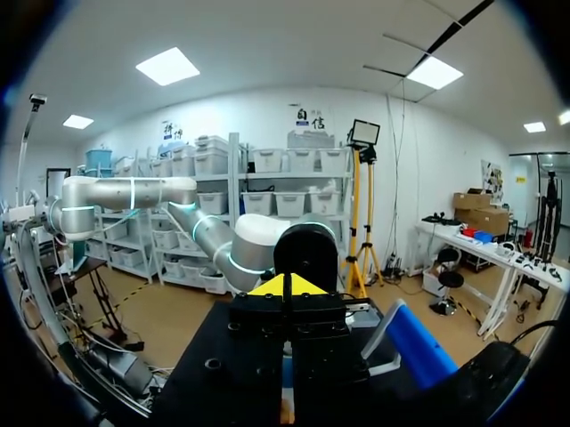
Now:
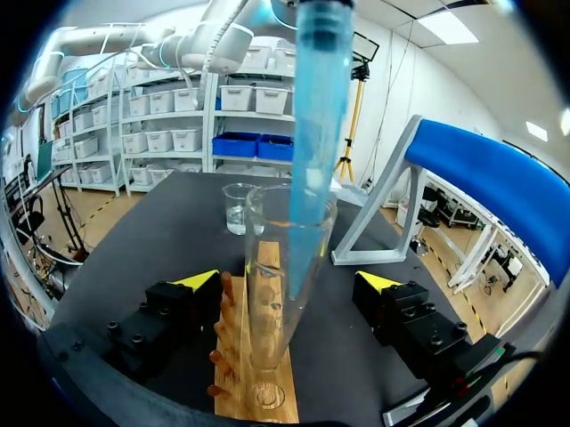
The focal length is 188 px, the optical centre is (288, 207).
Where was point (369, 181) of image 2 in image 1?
[392, 255]
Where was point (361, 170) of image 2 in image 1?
[383, 247]
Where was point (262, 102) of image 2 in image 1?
[282, 207]
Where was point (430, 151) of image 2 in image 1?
[399, 334]
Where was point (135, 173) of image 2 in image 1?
[168, 266]
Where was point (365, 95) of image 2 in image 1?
[376, 177]
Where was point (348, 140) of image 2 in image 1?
[367, 227]
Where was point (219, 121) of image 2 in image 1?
hidden
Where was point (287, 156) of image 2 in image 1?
hidden
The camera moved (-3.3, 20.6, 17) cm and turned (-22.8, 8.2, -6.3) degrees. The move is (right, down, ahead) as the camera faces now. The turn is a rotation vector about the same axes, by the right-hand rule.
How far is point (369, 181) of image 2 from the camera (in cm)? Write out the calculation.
Match in image 1: (392, 255)
Lens distortion: too large to triangulate
Estimated depth ≈ 241.2 cm
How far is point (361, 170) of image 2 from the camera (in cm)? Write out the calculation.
Match in image 1: (383, 247)
Lens distortion: too large to triangulate
Estimated depth ≈ 239.9 cm
